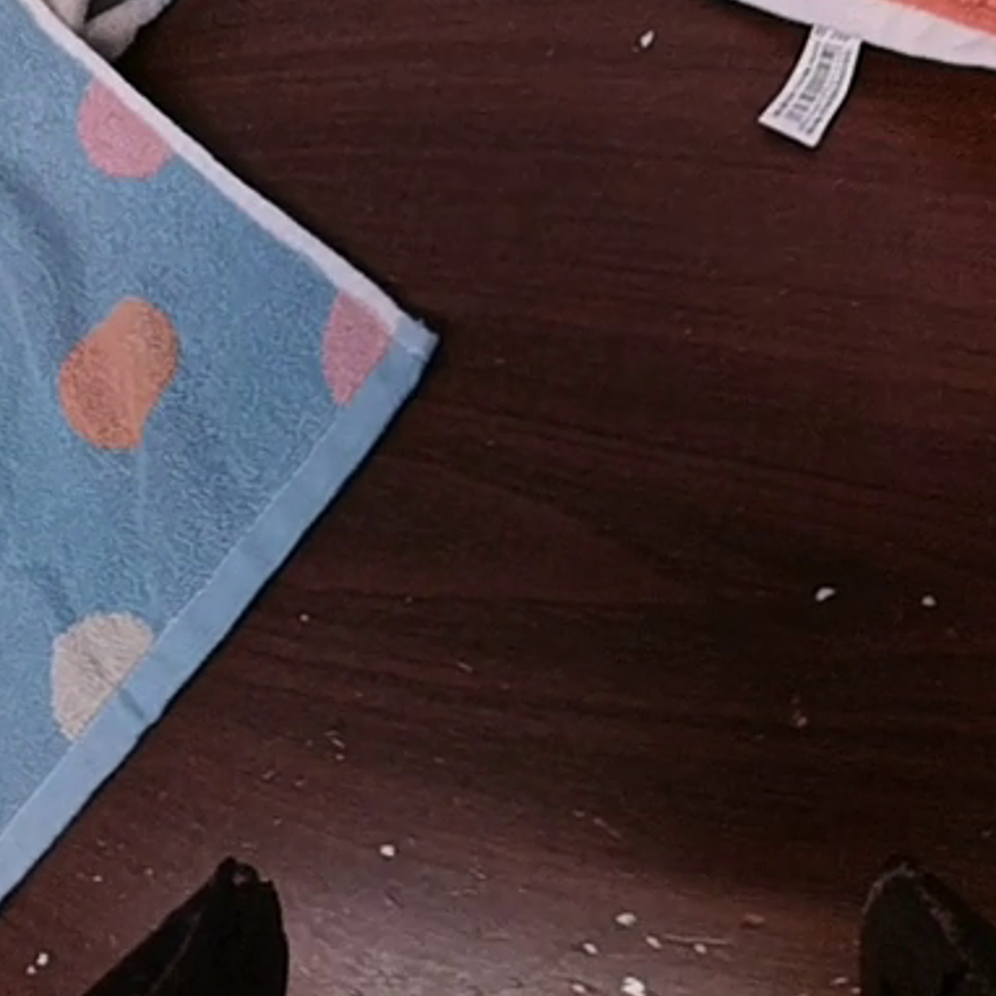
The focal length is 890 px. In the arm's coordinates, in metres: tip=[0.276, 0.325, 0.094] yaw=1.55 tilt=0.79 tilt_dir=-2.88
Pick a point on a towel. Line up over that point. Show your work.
Towel: pixel (142, 376)
Spot straight below the gripper: (675, 838)
Gap right in the image ≈ -0.142 m
Gap up in the image ≈ 0.118 m
Image right, in the arm's axes = (cos(yaw), sin(yaw)) = (cos(1.55), sin(1.55)) = (0.021, 1.000)
Image up, in the arm's axes = (-sin(yaw), cos(yaw)) = (-1.000, 0.021)
Move = gap right * image right + gap up * image up = -0.142 * (0.021, 1.000) + 0.118 * (-1.000, 0.021) = (-0.121, -0.140) m
Goal = tip + move = (0.276, 0.325) + (-0.121, -0.140) = (0.155, 0.185) m
Distance to move = sqrt((-0.121)^2 + (-0.140)^2) = 0.185 m
Already lined up (within 0.02 m)? 0.185 >= 0.02, so no
